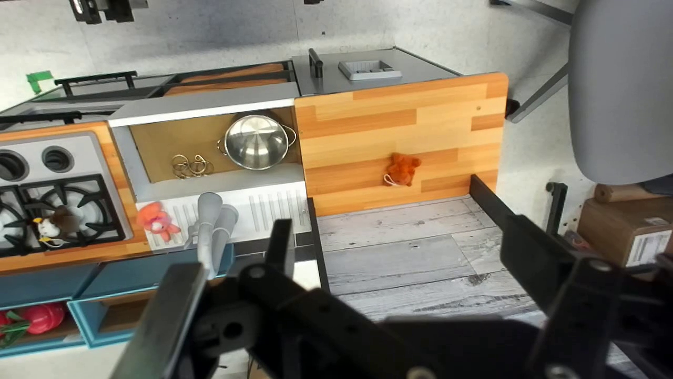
If a slot were just wide enough for the silver pot @ <256, 142> to pass through, could the orange stuffed animal pass through it too?

Yes

Claim one: the orange stuffed animal is bigger than the silver pot @ <256, 142>. Claim two: the silver pot @ <256, 142> is bigger than the orange stuffed animal. Which claim is true, claim two or claim one?

Claim two

Which of the pink-orange plush or the orange stuffed animal would a right-to-left scan of the image pass over first?

The orange stuffed animal

Suppose a robot drags the sink @ <205, 105> a little to the right. Relative to the image, is that away from the centre or toward the centre?

Toward the centre

For someone behind the camera facing the same way, is the pink-orange plush on their left-hand side?

Yes

Which side edge, right or left, would the sink @ <205, 105> leave the frame through if it took the longest horizontal path out?

Right

